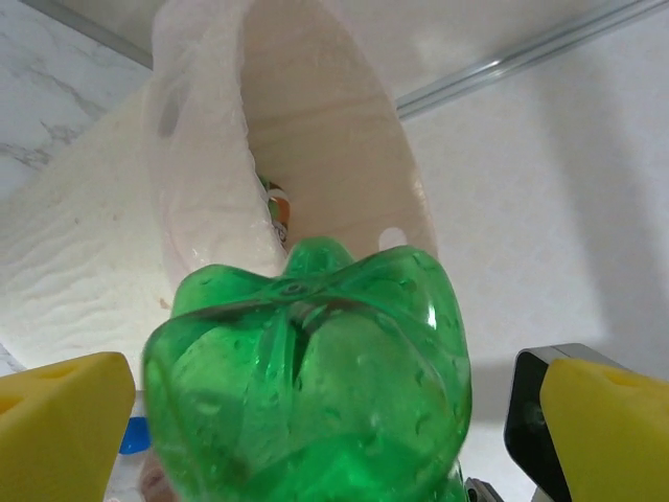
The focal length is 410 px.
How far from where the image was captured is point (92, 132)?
254mm

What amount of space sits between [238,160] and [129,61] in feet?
1.483

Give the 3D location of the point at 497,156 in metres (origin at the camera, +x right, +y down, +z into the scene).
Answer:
(0.294, -0.166, 0.731)

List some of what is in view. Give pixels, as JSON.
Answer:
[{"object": "green bottle", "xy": [314, 377]}]

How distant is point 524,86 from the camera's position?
71.5cm

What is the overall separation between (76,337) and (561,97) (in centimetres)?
76.2

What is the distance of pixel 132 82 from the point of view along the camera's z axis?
19.71 inches

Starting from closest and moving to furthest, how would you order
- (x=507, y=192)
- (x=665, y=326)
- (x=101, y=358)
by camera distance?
(x=101, y=358) < (x=665, y=326) < (x=507, y=192)

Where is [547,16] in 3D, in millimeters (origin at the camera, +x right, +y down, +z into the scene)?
(337, -366, 636)

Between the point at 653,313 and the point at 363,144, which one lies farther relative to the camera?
the point at 653,313

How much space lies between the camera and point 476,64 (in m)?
0.729

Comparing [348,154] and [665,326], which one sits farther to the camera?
[665,326]

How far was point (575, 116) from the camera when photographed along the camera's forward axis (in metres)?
0.672

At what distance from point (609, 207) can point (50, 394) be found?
753mm

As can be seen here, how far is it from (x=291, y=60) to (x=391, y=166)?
0.436 ft

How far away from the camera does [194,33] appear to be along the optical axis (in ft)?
0.612

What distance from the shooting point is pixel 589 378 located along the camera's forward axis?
79 millimetres

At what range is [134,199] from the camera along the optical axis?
0.657 feet
